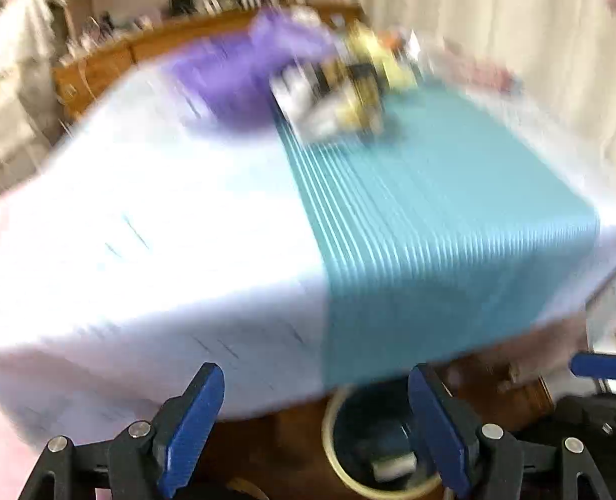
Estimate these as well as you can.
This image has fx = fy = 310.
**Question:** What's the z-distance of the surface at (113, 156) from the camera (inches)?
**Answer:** Seen from the camera, the surface at (113, 156) lies at a depth of 8.4 in.

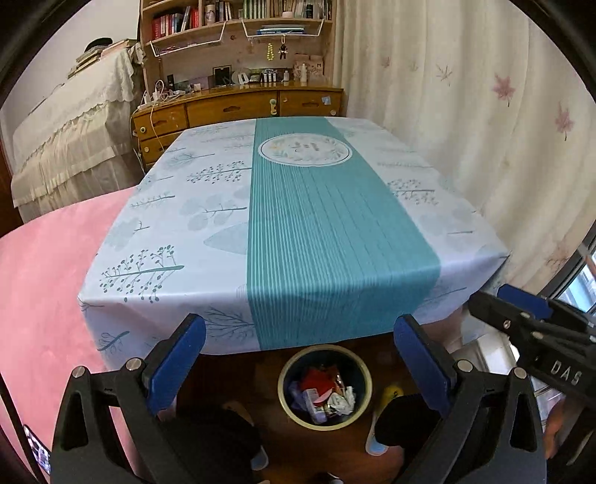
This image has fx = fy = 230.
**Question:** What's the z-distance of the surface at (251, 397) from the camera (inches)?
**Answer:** Seen from the camera, the surface at (251, 397) lies at a depth of 25.8 in.

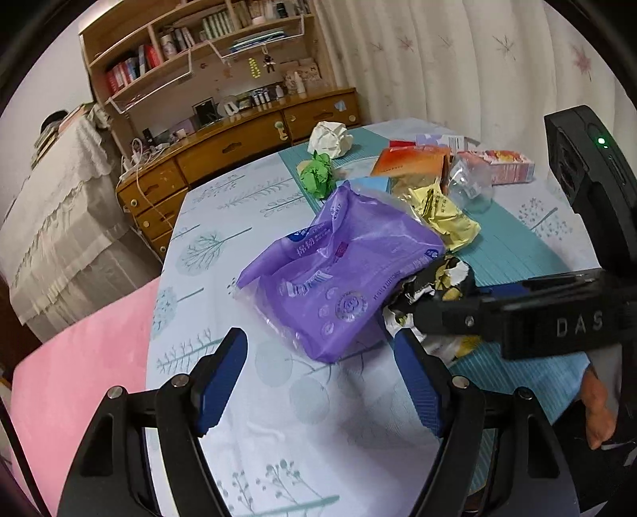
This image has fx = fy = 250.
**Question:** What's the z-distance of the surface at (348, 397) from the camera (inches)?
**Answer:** Seen from the camera, the surface at (348, 397) lies at a depth of 6.1 in.

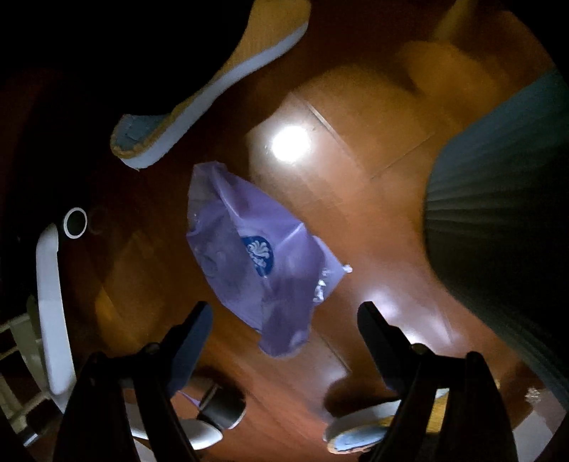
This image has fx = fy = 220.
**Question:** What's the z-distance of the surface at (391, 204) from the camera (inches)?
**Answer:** Seen from the camera, the surface at (391, 204) lies at a depth of 6.7 in.

